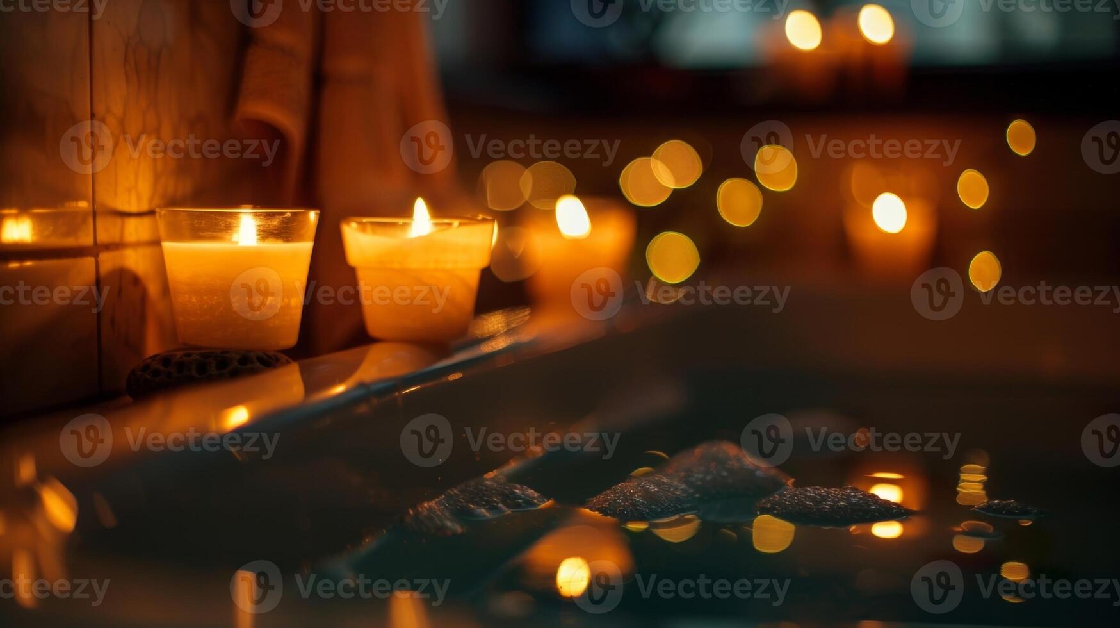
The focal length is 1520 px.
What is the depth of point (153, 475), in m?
0.58
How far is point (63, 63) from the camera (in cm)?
67.3
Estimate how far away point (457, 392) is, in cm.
75.4
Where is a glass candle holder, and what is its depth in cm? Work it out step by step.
Pixel: (237, 273)
Edge pixels: (164, 250), (303, 295)
Span in the image = √((303 - 164)² + (295 - 250)²) = 146 px
Actual span ≈ 7.0 cm
Depth = focal length · actual span / span in the image = 1520 · 7.0 / 146 = 72.9 cm
